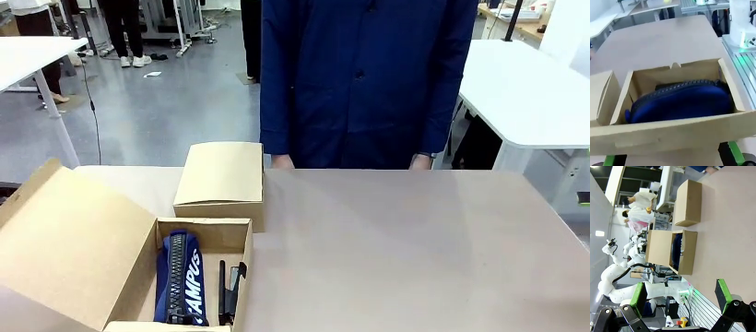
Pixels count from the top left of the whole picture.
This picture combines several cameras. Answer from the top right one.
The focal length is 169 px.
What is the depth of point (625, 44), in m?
0.80
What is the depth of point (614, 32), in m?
1.01
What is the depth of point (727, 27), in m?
2.11
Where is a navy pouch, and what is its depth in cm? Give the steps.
Location: (686, 105)
Edges: (632, 105), (730, 95)
Size in pixels = √((730 − 632)² + (105 − 95)²) = 99 px
Real size ≈ 19.9 cm
Depth = focal length × real size / size in pixels = 169 × 19.9 / 99 = 34.0 cm
